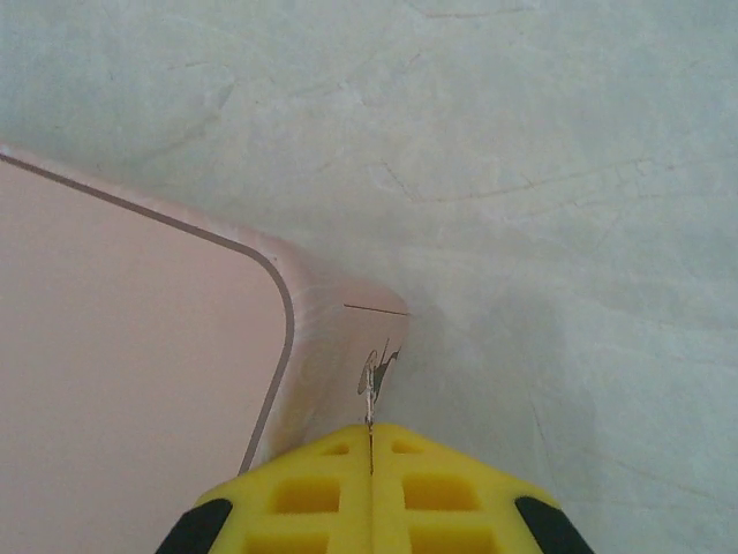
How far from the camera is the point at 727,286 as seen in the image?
0.129 meters

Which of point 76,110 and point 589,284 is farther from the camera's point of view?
point 76,110

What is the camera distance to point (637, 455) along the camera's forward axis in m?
0.131

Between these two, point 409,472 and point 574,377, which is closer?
point 409,472

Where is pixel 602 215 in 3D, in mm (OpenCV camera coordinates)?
(75, -20, 141)

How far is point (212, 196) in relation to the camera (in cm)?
18.5

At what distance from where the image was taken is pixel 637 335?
5.28 inches

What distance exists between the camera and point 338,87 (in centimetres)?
17.3

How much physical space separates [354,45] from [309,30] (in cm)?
2.2

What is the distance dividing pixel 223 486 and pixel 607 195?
0.441 ft

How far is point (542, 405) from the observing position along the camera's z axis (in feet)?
0.459

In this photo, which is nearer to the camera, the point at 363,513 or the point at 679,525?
the point at 363,513

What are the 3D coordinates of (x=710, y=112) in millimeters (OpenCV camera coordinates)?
(104, -50, 135)

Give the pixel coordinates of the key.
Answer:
(369, 404)

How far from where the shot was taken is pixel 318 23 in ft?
0.587

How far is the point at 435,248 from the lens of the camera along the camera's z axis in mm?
155

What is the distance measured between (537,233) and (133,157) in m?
0.172

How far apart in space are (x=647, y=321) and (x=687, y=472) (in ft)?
0.142
